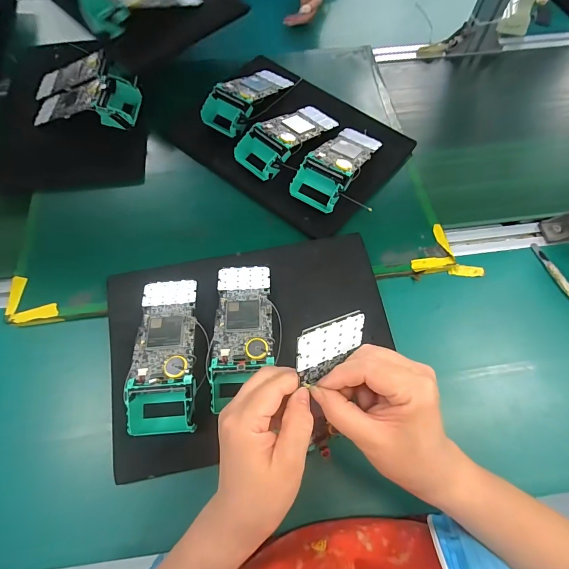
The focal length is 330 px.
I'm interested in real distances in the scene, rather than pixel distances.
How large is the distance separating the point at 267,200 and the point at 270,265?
0.113m

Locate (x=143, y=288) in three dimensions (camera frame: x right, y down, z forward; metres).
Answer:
(-0.180, 0.005, 0.426)

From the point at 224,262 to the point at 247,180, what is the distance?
0.486 ft

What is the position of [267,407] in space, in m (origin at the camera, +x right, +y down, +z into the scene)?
(-0.012, 0.089, 0.241)

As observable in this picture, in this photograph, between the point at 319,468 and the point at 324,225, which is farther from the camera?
the point at 324,225

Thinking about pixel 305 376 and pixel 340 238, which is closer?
pixel 305 376

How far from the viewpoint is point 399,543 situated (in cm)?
27.7

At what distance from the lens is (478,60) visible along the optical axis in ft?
2.278

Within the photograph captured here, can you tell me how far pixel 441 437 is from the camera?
239 millimetres

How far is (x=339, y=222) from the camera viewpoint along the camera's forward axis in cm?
47.9

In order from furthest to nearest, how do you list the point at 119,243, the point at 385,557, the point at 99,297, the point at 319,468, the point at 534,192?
the point at 534,192 > the point at 119,243 > the point at 99,297 > the point at 319,468 > the point at 385,557

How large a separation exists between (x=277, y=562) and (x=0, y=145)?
798mm

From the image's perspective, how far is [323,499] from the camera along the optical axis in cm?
38.1

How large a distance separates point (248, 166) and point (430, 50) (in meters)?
0.501

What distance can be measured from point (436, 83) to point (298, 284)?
23.79 inches

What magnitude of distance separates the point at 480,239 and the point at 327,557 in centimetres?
45.5

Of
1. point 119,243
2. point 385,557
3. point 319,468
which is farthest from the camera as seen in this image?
point 119,243

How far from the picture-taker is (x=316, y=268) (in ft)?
1.472

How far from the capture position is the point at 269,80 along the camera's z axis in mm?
595

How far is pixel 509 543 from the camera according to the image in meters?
0.258

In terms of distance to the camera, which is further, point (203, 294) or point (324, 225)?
point (324, 225)

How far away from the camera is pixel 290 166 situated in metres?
0.494

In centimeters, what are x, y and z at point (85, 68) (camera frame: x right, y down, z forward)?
(-34.3, -37.2, 57.2)
